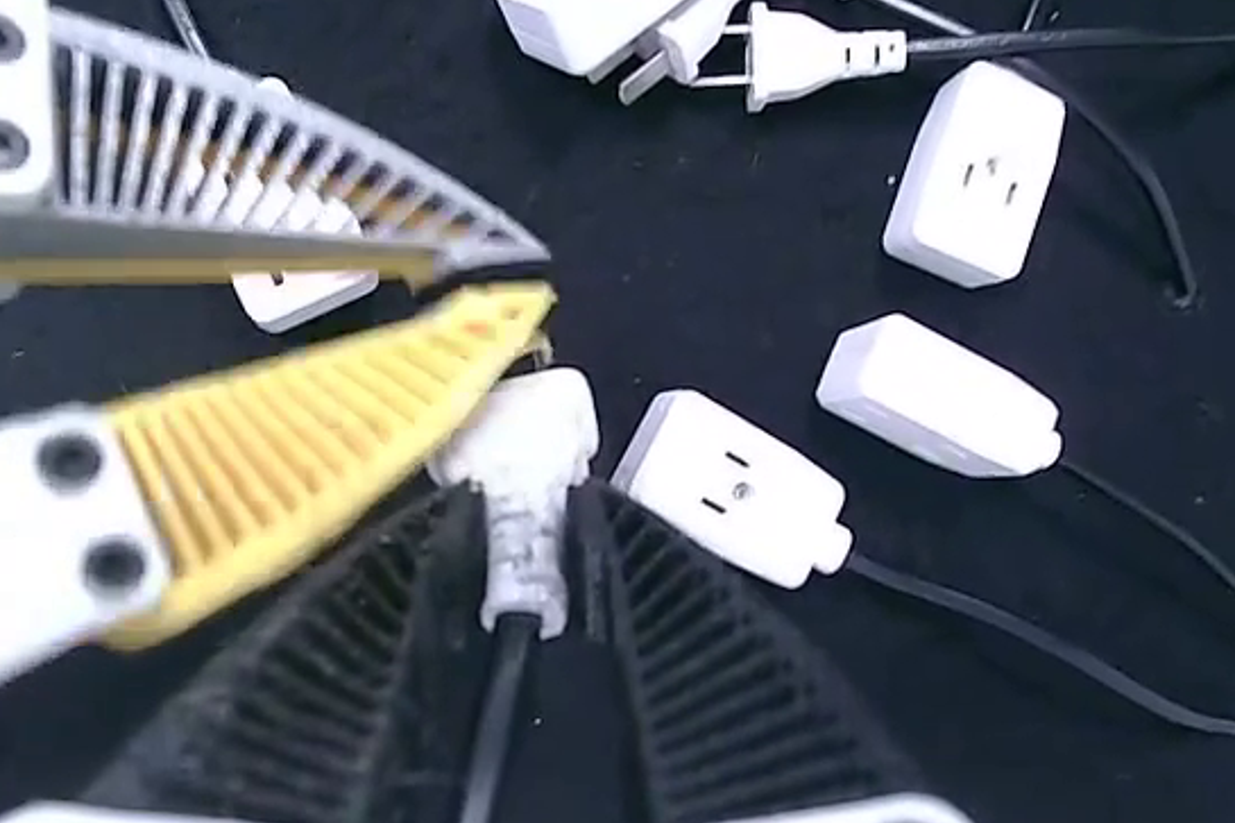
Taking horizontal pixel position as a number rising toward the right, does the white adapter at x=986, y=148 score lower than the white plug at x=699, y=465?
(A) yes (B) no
(B) no
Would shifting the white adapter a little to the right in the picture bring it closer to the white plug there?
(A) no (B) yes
(A) no
